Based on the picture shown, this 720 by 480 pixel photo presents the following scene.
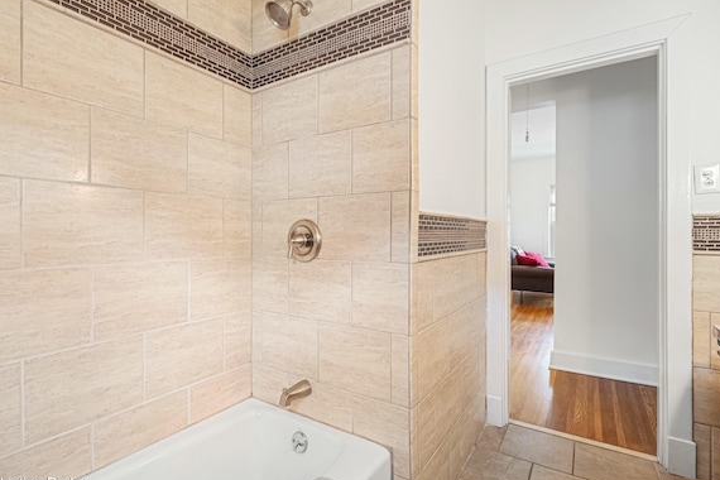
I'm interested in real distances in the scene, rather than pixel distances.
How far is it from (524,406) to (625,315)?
119cm

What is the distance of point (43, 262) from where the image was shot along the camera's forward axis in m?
1.07

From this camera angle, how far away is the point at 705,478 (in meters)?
1.69

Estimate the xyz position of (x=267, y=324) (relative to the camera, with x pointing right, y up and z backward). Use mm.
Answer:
(-426, -383, -1673)

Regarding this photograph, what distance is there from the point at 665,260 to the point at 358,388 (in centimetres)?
155

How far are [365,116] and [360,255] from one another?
52 centimetres

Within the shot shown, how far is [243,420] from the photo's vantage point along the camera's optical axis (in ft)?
5.06

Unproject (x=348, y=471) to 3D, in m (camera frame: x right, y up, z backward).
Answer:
(-0.04, -0.76, -1.21)

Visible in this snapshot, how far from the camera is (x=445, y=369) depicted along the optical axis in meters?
1.58

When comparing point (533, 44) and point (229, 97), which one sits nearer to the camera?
point (229, 97)

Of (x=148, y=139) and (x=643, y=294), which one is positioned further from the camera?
(x=643, y=294)

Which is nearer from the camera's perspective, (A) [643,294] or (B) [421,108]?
(B) [421,108]

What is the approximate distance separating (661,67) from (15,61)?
8.26 ft

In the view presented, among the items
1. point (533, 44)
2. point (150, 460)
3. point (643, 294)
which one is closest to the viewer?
point (150, 460)

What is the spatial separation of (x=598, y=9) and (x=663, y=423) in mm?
2061

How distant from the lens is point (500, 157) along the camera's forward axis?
2116 mm

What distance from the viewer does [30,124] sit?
3.40 ft

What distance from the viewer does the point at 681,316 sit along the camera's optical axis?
1.71 metres

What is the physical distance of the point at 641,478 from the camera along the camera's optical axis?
1.71m

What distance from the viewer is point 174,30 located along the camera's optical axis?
140cm

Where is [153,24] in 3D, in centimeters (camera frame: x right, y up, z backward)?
(-76, 79, -133)

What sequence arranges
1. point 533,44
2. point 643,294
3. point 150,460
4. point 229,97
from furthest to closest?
point 643,294, point 533,44, point 229,97, point 150,460

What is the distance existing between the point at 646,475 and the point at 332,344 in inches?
62.9
